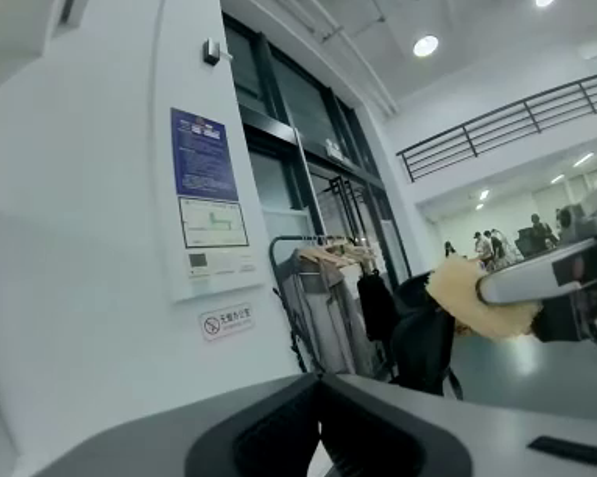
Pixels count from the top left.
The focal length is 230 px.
the surface at (130, 275) observed depth: 662 millimeters
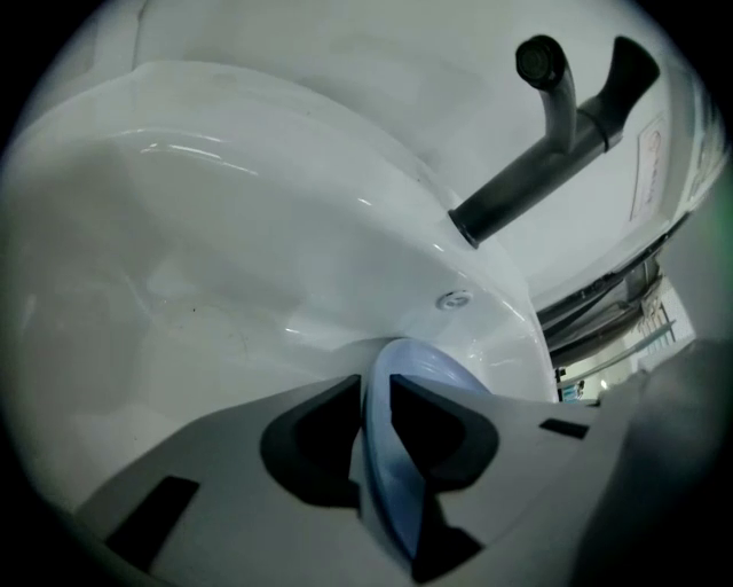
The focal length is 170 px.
the surface at (449, 212) observed depth: 142 millimeters
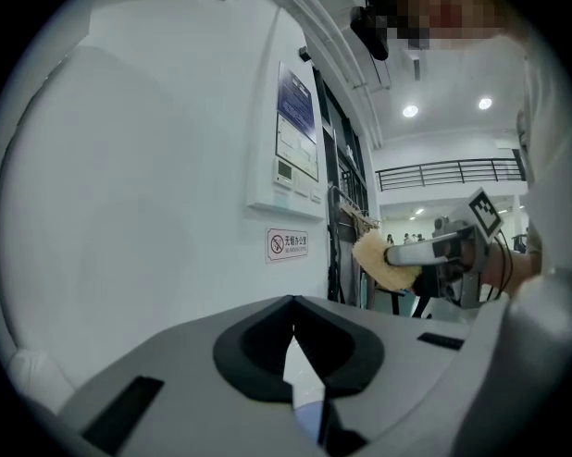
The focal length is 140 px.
the surface at (170, 218) observed depth: 236 millimeters
